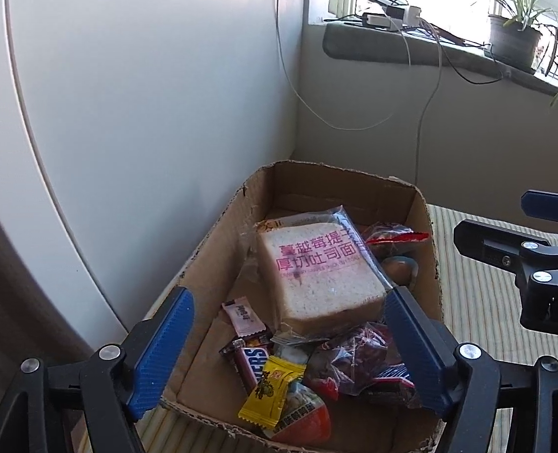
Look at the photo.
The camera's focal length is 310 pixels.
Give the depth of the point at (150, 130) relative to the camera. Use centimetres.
Maybe 22.3 cm.
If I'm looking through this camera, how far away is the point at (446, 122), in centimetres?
The depth is 58.0 cm.
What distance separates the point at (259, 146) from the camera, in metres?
Somewhere near 0.494 m.
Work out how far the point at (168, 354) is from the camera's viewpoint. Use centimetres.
Approximately 8.8 cm.
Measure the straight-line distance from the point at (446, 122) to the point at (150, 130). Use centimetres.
roughly 61.8 cm
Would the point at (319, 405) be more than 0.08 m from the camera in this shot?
Yes.
